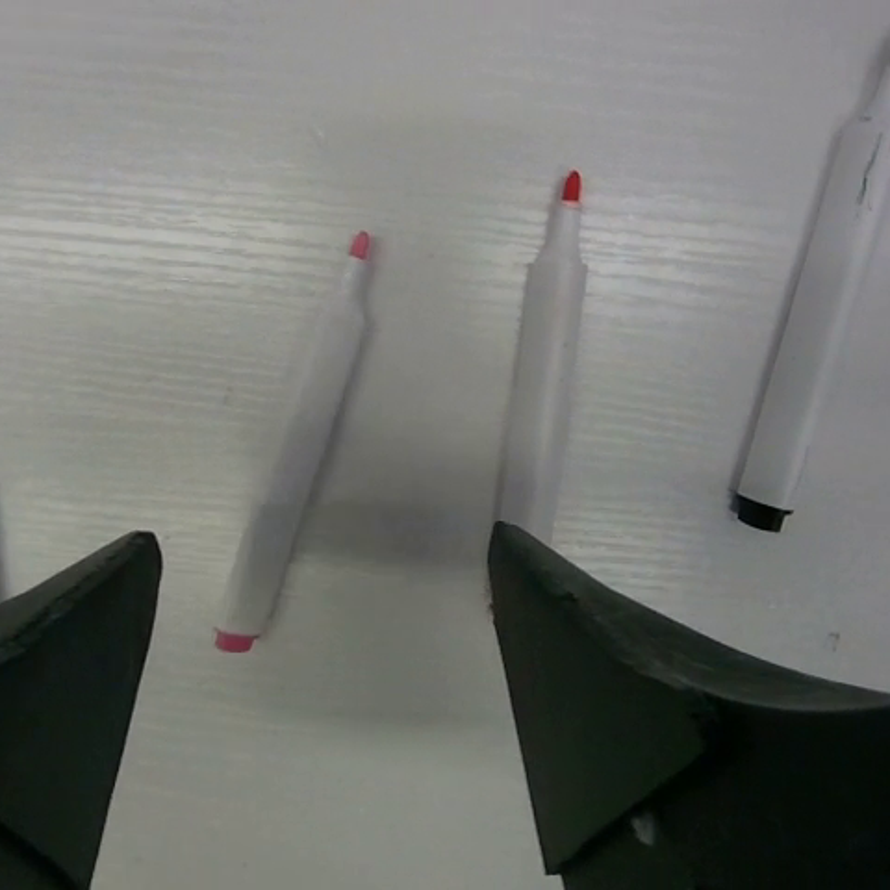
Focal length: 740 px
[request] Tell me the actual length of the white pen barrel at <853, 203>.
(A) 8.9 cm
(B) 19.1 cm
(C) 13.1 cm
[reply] (A) 8.9 cm
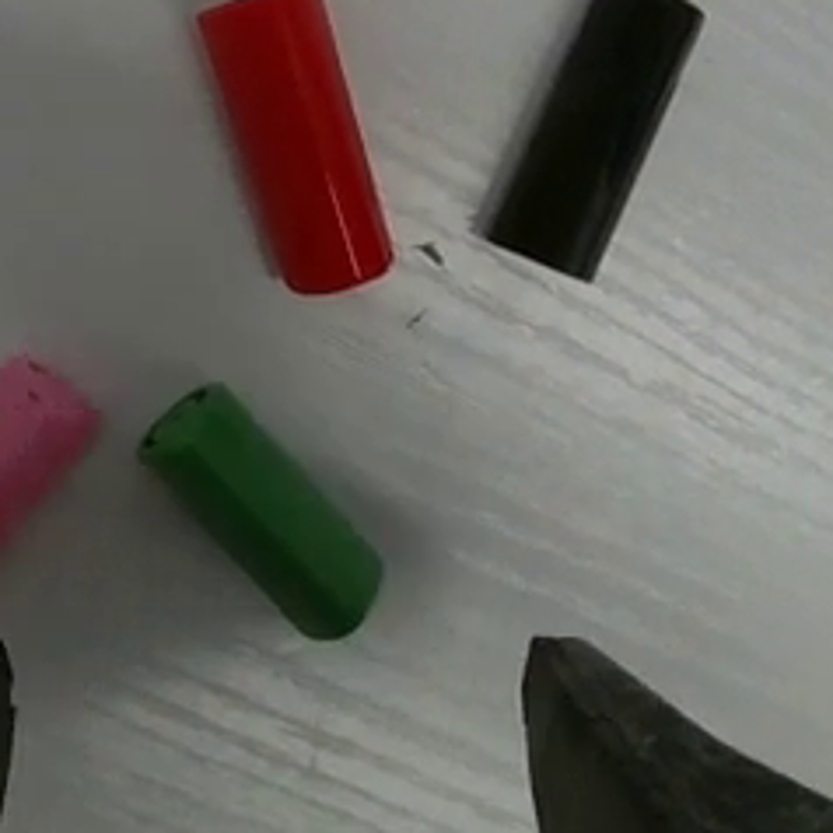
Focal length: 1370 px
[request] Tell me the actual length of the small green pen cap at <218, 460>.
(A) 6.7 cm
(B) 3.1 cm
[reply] (B) 3.1 cm
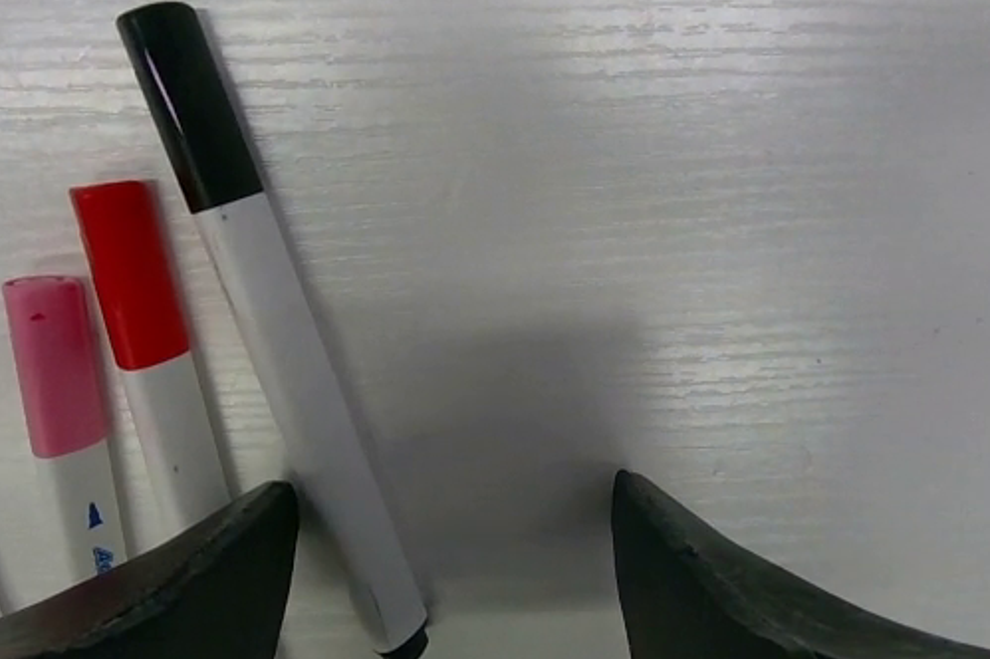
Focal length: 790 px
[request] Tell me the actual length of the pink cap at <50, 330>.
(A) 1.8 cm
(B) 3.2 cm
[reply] (B) 3.2 cm
